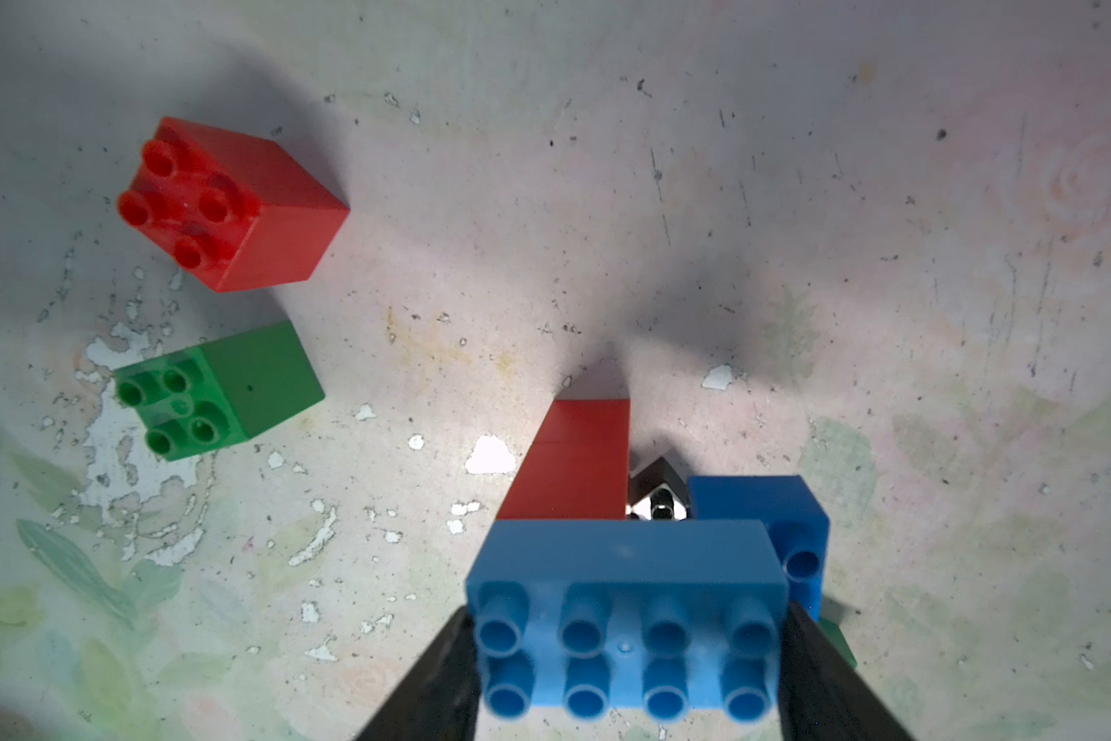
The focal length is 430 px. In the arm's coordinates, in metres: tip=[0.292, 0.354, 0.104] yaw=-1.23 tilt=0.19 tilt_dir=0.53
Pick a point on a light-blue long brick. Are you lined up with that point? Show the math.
Light-blue long brick: pixel (621, 575)
Where the gripper would land: (620, 619)
Error right in the image ≈ 0.000 m
Error up in the image ≈ 0.022 m
Image right, in the arm's axes = (cos(yaw), sin(yaw)) = (cos(-1.23), sin(-1.23)) = (0.334, -0.942)
Image up, in the arm's axes = (-sin(yaw), cos(yaw)) = (0.942, 0.334)
Move = error right × image right + error up × image up = 0.000 × (0.334, -0.942) + 0.022 × (0.942, 0.334) = (0.021, 0.007) m
Target = tip + move = (0.292, 0.354) + (0.021, 0.007) = (0.313, 0.361) m
Distance to move = √(0.021² + 0.007²) = 0.022 m
Lined up (within 0.02 m)? 0.022 ≥ 0.02, so no
